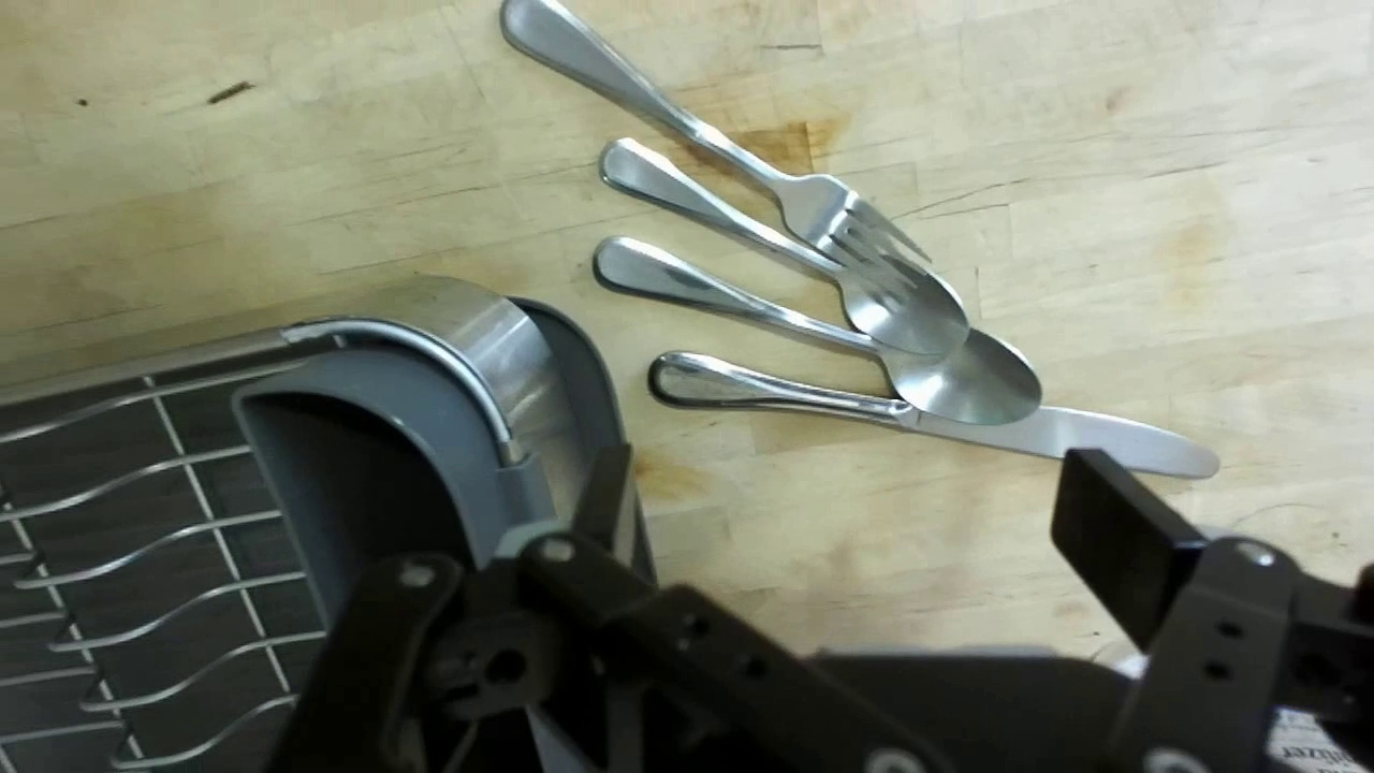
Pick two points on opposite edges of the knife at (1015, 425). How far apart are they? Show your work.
Actual size ≈ 24.9 cm
Edges: (649, 374), (1215, 454)
Size in pixels = √((1215 - 649)² + (454 - 374)²) = 572 px
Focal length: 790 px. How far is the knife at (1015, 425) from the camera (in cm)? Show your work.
Distance = focal length × actual size / size in pixels = 790 × 24.9 / 572 = 34.4 cm
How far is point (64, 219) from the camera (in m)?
0.35
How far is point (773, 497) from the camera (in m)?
0.37
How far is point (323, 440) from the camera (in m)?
0.23
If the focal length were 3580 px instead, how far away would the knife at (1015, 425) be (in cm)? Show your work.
Distance = focal length × actual size / size in pixels = 3580 × 24.9 / 572 = 155.8 cm
